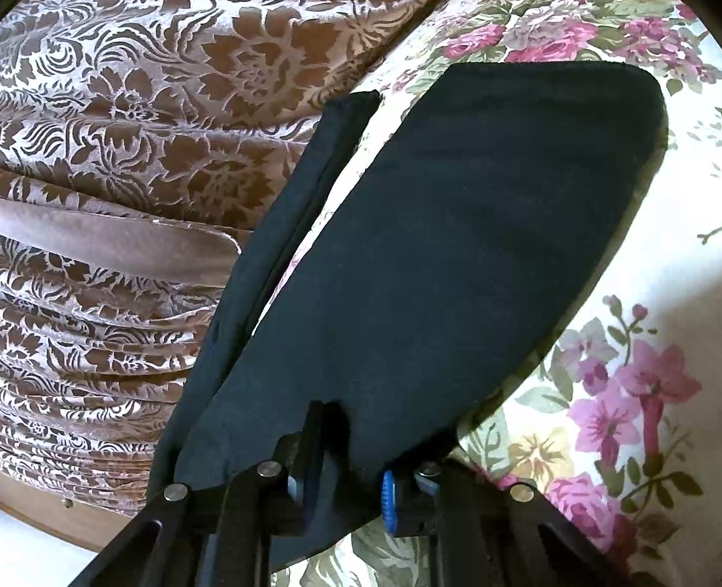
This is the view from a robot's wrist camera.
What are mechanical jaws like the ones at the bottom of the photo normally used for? Gripping and moving objects.
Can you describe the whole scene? A piece of black cloth, which looks like a garment, lies on a pale fabric printed with pink and purple flowers. Shiny brown fabric with a floral pattern fills the upper left. Black mechanical jaws reach in from the bottom edge.
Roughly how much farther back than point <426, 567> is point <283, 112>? 34.4 cm
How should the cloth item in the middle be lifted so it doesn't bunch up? Hold opposite edges and lift evenly.
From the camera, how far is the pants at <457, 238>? 9.8 cm
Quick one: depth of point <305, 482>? 6.9 cm
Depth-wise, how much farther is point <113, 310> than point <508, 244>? 30.8 cm
